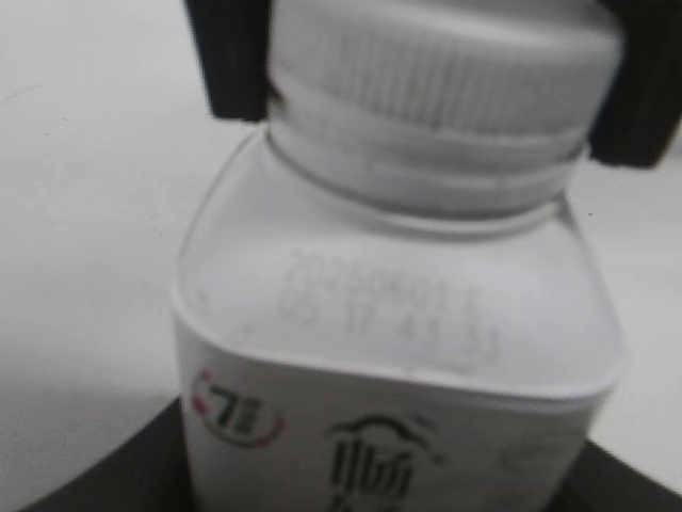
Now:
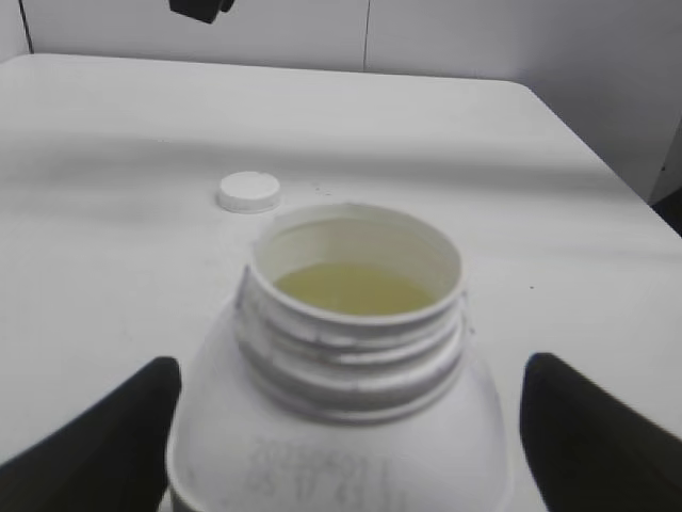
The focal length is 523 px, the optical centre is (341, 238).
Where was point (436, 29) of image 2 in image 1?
out of view
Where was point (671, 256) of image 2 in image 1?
out of view
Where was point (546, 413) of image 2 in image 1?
on the gripper
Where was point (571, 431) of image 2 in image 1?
on the gripper
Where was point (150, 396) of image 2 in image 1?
on the gripper
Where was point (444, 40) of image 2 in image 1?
out of view
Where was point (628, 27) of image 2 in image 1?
out of view
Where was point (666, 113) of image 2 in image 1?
out of view
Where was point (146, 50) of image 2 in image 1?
out of view
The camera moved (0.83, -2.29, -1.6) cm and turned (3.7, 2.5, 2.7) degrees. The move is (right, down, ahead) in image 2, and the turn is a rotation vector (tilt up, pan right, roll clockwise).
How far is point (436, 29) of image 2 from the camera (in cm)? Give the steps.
Same point in image 1: out of view, so can't triangulate
Depth by eye ≈ 60.5 cm
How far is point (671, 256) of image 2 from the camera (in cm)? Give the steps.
Same point in image 1: out of view, so can't triangulate
Depth by eye ≈ 30.3 cm
